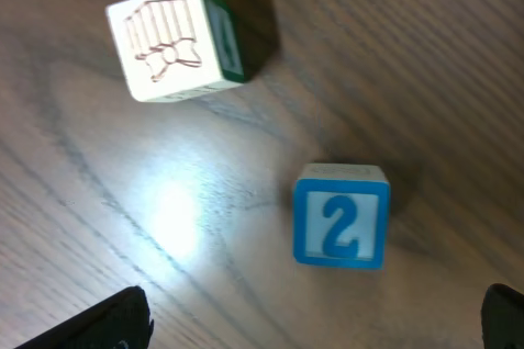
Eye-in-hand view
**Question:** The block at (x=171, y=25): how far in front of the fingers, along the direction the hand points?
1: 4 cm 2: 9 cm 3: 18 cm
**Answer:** 1

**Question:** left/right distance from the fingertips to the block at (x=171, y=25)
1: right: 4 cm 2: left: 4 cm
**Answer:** 2

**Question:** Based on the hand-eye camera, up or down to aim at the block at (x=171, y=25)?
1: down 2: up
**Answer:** 2

